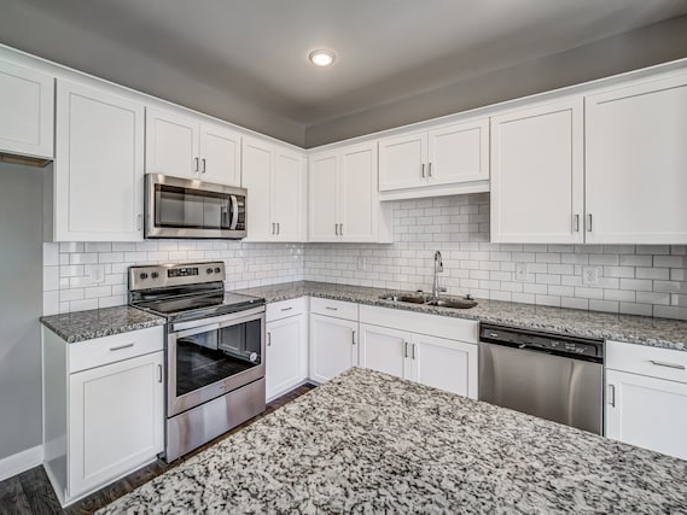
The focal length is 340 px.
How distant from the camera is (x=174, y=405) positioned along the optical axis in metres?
2.11

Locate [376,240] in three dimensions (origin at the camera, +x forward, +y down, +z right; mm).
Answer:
(3155, -156, 295)

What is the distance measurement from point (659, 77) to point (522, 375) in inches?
73.8

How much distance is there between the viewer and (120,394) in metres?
1.88

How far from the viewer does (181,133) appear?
2.45 m

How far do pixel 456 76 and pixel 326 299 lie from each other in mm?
2245

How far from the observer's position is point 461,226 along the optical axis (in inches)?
117

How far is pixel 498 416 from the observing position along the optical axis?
0.97 meters

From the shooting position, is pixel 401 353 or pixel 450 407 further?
pixel 401 353

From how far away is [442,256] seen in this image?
3086 mm

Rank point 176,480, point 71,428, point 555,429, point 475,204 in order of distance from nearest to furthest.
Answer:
point 176,480, point 555,429, point 71,428, point 475,204

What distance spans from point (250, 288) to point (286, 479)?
2786 millimetres

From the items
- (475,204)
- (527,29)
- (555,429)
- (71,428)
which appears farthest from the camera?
(475,204)

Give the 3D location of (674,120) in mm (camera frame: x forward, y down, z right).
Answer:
(1956, -765, 1834)

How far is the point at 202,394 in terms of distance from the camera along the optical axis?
226cm

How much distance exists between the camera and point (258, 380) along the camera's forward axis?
8.85 feet

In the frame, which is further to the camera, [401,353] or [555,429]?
[401,353]

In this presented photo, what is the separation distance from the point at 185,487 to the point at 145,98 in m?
2.40

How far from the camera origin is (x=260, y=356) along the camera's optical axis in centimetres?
272

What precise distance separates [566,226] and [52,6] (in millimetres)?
3463

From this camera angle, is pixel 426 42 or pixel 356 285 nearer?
pixel 426 42

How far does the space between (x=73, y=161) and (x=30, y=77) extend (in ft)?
1.44

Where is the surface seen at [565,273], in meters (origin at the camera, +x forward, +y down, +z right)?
(2.54, 0.11, 1.61)
